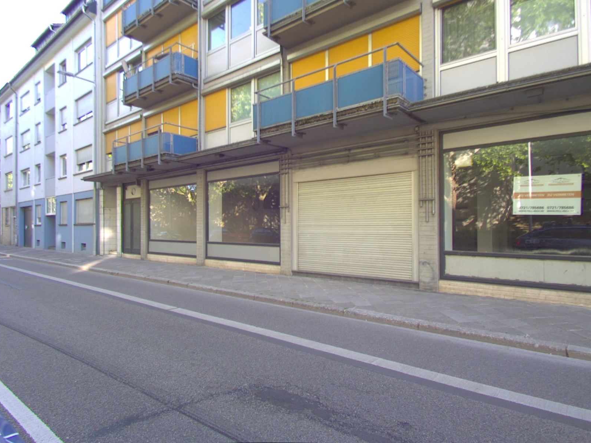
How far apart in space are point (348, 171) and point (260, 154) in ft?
10.1

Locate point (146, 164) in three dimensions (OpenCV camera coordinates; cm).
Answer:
(-534, -196, 1286)

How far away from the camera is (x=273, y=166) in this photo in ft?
36.0

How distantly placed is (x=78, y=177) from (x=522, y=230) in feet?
75.9

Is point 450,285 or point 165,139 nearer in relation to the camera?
point 450,285

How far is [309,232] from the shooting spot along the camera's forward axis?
401 inches

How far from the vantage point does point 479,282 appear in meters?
7.56

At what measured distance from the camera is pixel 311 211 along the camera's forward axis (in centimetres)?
1015

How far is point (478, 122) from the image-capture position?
24.9 ft

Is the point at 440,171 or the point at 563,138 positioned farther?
the point at 440,171

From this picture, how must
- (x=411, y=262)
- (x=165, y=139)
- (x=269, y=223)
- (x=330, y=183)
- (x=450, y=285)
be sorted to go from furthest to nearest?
(x=269, y=223) > (x=165, y=139) > (x=330, y=183) > (x=411, y=262) > (x=450, y=285)

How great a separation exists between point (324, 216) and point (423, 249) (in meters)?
2.74

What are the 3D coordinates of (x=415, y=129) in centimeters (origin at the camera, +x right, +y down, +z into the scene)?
(262, -195, 824)

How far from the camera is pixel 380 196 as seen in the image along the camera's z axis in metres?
8.90

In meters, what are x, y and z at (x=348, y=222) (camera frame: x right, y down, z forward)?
(1.33, 0.01, 9.41)

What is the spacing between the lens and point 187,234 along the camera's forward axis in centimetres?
1707

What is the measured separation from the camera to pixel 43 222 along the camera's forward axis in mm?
23705

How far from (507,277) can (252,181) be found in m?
8.05

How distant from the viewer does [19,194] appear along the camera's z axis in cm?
2746

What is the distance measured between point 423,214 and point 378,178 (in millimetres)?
1407

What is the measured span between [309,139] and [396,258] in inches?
143

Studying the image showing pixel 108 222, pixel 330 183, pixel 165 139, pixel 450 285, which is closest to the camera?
pixel 450 285

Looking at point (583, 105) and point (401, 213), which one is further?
point (401, 213)
